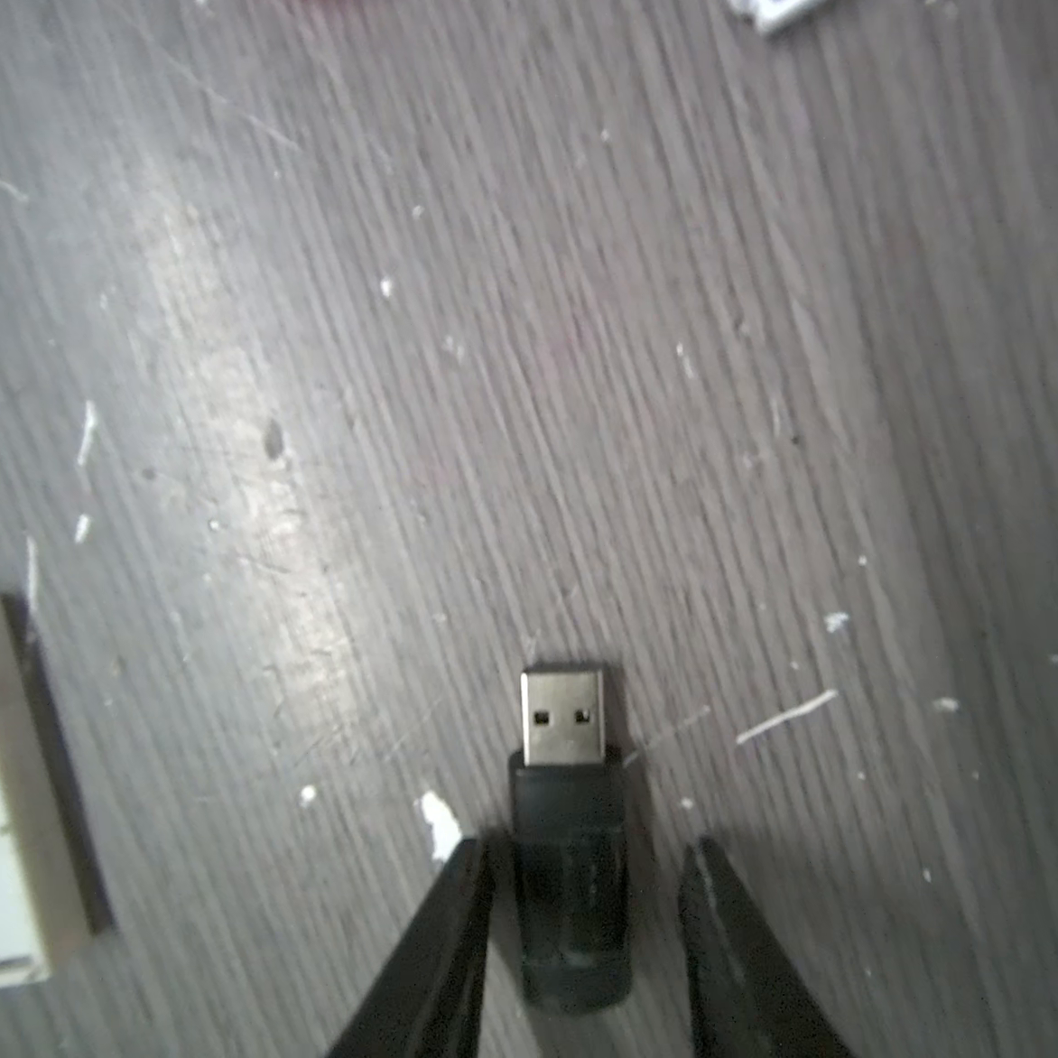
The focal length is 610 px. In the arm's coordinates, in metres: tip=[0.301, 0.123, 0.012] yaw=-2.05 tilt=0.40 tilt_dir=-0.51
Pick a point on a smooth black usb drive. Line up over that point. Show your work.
Smooth black usb drive: pixel (568, 774)
Where the gripper would land: (603, 867)
Offset right in the picture ≈ -0.005 m
Offset up in the picture ≈ 0.019 m
Picture right, in the arm's axes = (cos(yaw), sin(yaw)) = (cos(-2.05), sin(-2.05)) = (-0.461, -0.887)
Picture up, in the arm's axes = (-sin(yaw), cos(yaw)) = (0.887, -0.461)
Move = offset right · picture right + offset up · picture up = -0.005 · (-0.461, -0.887) + 0.019 · (0.887, -0.461) = (0.019, -0.004) m
Target = tip + move = (0.301, 0.123) + (0.019, -0.004) = (0.320, 0.119) m
Length of the move = √(0.019² + (-0.004)²) = 0.019 m
Lined up to begin with (within 0.02 m)? 0.019 < 0.02, so yes
